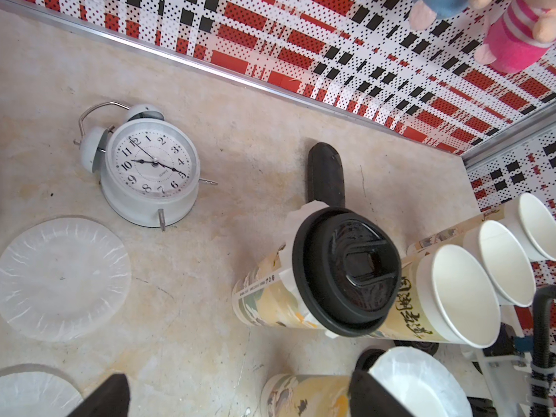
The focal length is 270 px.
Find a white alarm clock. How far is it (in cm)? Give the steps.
Position in the image: (145, 159)
Opposite edges: (101, 186), (182, 132)
Size in pixels = √((182 − 101)² + (186 − 132)²) = 97 px
Real size ≈ 11.2 cm
Depth = focal length × real size ÷ size in pixels = 270 × 11.2 ÷ 97 = 31.2 cm
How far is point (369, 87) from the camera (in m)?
0.56
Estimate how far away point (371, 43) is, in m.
0.48
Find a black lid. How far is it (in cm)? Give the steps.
Position in the image: (347, 264)
Opposite edges: (293, 245), (394, 299)
Size in pixels = √((394 − 293)² + (299 − 245)²) = 115 px
Real size ≈ 7.9 cm
Depth = focal length × real size ÷ size in pixels = 270 × 7.9 ÷ 115 = 18.5 cm
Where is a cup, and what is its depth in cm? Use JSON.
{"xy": [438, 309], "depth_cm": 23.1}
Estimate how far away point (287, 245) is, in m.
0.20
